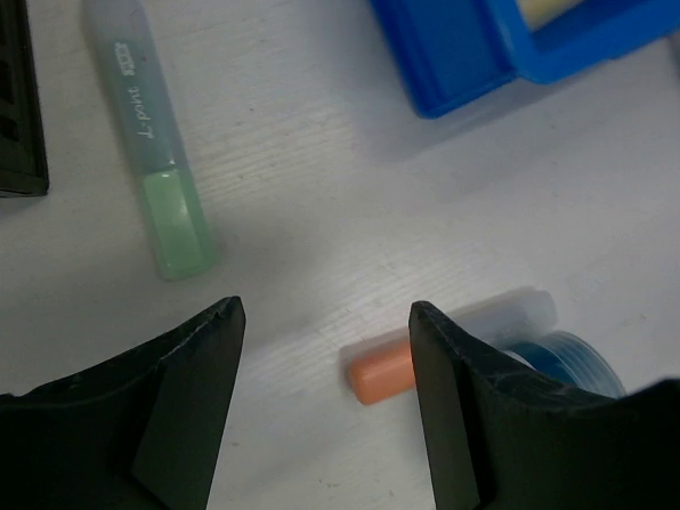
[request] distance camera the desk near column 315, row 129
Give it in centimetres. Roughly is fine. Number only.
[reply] 22
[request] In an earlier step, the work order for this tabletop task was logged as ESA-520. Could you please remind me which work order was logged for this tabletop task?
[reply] The work order was logged as ESA-520.
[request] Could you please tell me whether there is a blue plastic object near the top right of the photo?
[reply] Yes, there is a blue plastic object near the top right.
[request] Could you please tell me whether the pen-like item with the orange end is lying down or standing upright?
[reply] Lying down
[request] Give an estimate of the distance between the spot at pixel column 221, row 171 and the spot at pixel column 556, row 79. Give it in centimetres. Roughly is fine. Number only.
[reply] 14
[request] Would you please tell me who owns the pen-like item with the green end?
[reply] I'm sorry, but the photo can't show who owns it.
